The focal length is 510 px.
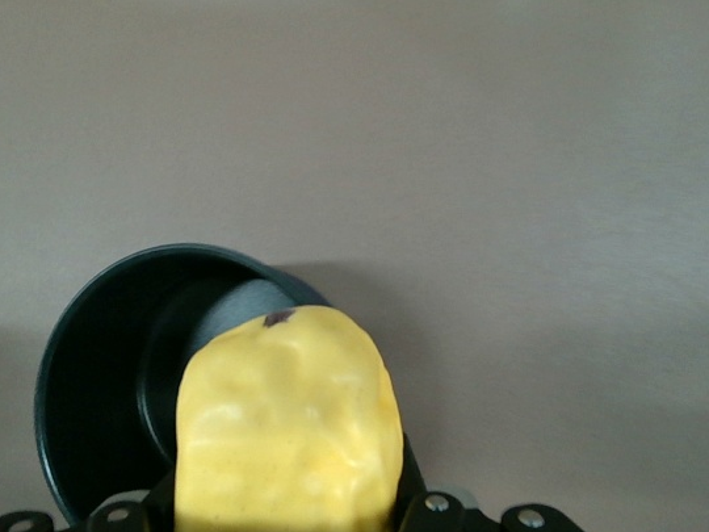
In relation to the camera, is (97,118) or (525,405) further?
(97,118)

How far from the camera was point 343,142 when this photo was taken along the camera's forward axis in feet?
1.077

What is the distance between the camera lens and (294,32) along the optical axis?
339mm

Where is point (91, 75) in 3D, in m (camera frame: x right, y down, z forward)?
(-0.194, -0.140, 0.366)

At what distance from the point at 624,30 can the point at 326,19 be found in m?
0.181

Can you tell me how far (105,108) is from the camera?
36.2cm

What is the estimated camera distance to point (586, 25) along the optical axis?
1.007 feet

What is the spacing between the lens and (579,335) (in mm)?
297

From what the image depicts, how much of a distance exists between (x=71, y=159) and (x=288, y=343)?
323 mm

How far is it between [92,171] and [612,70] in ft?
1.145

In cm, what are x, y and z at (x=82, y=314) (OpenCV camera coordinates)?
(-14.5, 2.6, 26.3)

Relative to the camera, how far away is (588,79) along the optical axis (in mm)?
305

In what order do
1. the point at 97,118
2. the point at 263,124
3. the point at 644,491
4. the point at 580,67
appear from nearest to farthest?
the point at 644,491 → the point at 580,67 → the point at 263,124 → the point at 97,118

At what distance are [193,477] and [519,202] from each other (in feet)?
0.829

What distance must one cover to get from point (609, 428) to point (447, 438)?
91 millimetres

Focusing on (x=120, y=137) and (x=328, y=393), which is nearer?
(x=328, y=393)

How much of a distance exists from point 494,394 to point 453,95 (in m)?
0.184

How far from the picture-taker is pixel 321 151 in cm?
33.1

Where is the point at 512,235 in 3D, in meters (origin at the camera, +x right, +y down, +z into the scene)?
(0.094, -0.018, 0.307)

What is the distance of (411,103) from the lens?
0.322m

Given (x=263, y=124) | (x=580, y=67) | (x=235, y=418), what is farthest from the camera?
(x=263, y=124)

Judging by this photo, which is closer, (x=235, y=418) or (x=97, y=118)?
(x=235, y=418)

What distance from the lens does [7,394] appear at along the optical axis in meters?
0.361
